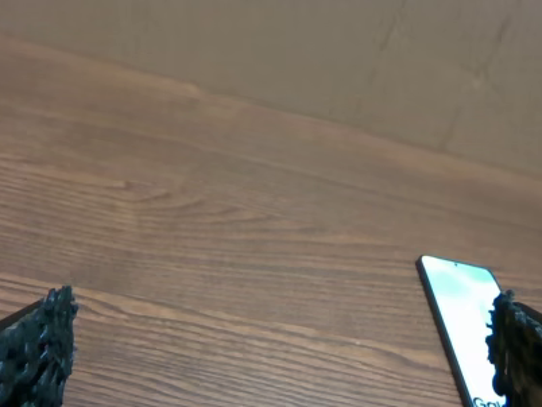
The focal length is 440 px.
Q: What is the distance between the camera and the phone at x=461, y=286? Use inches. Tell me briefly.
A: Close to 15.2 inches.
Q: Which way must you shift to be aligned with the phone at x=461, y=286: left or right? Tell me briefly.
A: I'd say right.
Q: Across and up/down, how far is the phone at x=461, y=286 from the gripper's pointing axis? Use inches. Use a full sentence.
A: The gripper should go 6.1 inches to the right and 7.6 inches down.
